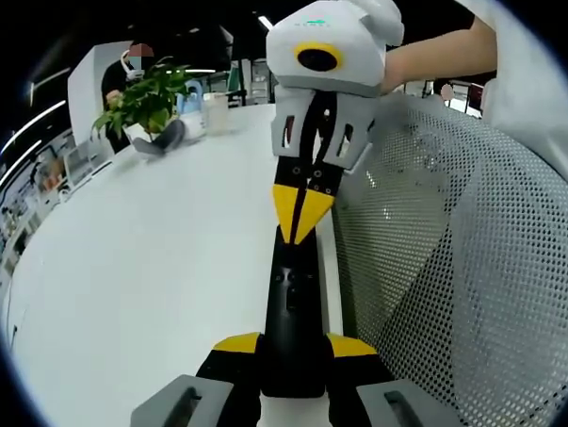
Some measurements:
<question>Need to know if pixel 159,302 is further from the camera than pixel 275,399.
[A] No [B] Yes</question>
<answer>B</answer>
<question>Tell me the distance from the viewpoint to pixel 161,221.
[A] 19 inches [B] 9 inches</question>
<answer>B</answer>
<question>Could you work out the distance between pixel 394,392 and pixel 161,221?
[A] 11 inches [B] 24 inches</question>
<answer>A</answer>
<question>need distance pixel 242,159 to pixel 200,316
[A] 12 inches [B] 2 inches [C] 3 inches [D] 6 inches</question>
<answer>A</answer>
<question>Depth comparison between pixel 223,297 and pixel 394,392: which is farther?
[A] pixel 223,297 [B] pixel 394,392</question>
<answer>A</answer>
